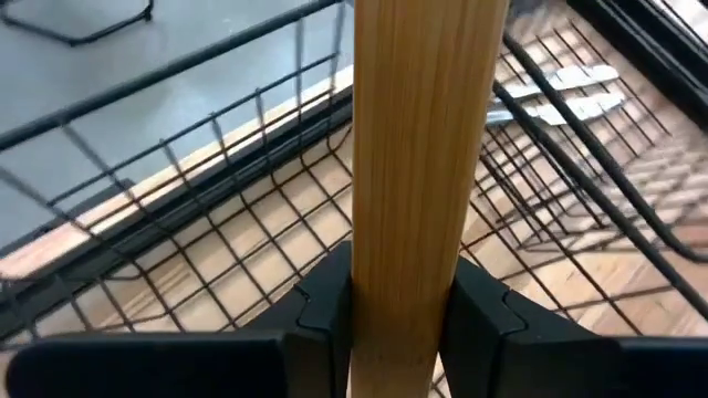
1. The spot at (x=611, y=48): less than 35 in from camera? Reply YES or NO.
YES
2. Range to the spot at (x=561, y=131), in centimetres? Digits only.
33.6
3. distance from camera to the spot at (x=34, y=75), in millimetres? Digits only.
1114
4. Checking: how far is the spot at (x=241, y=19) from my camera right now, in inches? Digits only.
52.8
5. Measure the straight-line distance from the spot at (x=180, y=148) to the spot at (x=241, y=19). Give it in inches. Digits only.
22.8
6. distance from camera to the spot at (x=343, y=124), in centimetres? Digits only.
28.6
